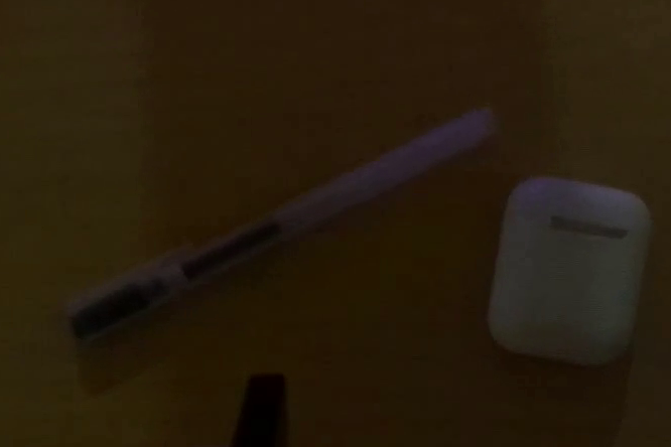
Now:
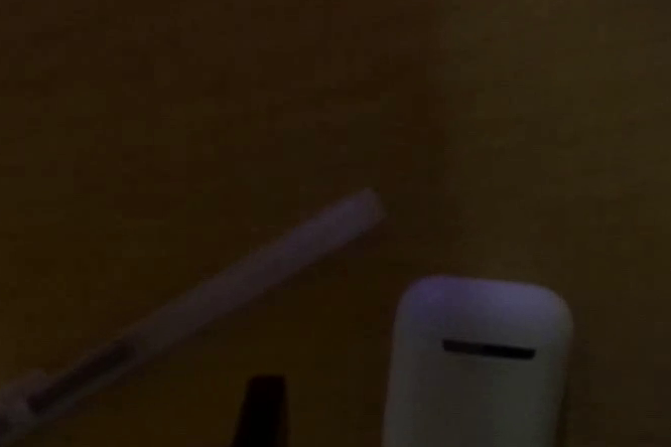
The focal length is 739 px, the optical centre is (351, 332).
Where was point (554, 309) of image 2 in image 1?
[638, 206]
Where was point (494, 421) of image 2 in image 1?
[589, 291]
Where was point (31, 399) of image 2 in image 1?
[185, 266]
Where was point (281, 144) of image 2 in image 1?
[415, 71]
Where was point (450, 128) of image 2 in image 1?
[549, 70]
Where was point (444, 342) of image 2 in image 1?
[552, 219]
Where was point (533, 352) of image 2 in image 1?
[624, 233]
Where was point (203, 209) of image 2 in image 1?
[347, 118]
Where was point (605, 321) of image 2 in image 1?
[667, 236]
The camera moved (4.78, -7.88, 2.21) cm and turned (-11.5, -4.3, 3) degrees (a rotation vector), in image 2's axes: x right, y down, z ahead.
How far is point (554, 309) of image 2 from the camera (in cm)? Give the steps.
In image 1: (638, 206)
Lens distortion: small
Corrected for the turn = (638, 206) rotated by (11.5, 4.3, -3) degrees = (712, 20)
Shift in y = 20 - 309 = -289 px
Pixels from centre = 20 - 332 = -312 px
Depth = (focal length * move down - pixels from centre * move ahead) / shift = (739 * (-7.88) - (-312) * 2.21) / (-289) = (-5823.32 - (-689.52)) / (-289) = -5133.8 / (-289) = 17.8 cm
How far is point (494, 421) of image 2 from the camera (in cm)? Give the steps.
In image 1: (589, 291)
Lens distortion: small
Corrected for the turn = (589, 291) rotated by (11.5, 4.3, -3) degrees = (655, 120)
Shift in y = 120 - 421 = -301 px
Pixels from centre = 120 - 332 = -212 px
Depth = (focal length * move down - pixels from centre * move ahead) / shift = (739 * (-7.88) - (-212) * 2.21) / (-301) = (-5823.32 - (-468.52)) / (-301) = -5354.8 / (-301) = 17.8 cm
